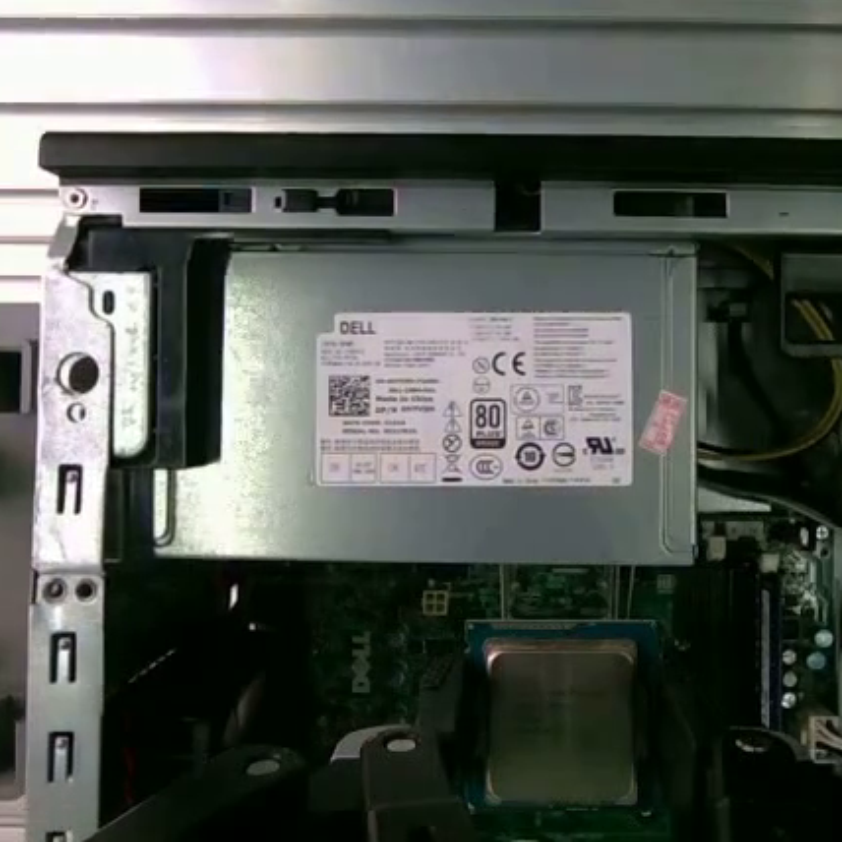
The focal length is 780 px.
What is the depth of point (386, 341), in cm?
19.2
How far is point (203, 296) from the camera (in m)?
0.19
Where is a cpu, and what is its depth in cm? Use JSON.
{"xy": [561, 721], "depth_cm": 15.0}
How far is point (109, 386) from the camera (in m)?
0.18
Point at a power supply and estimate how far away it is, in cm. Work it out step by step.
Location: (461, 400)
Edge pixels: (222, 398), (692, 403)
Size in the image = sqrt((692 - 222)^2 + (403 - 398)^2) = 470 px
True size ≈ 11.6 cm
Distance from the camera = focal length * true size / size in the image = 780 * 11.6 / 470 = 19.3 cm
